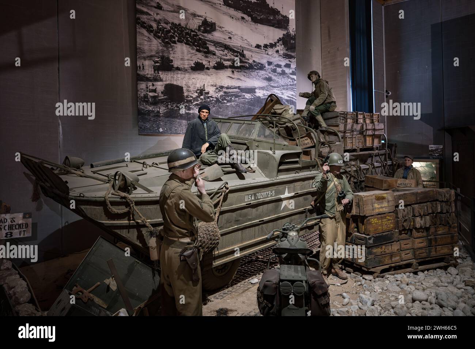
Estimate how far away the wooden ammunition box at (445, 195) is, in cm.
508.6
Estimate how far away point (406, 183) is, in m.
5.863
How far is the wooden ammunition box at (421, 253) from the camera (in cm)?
504.3
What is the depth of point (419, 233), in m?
5.055
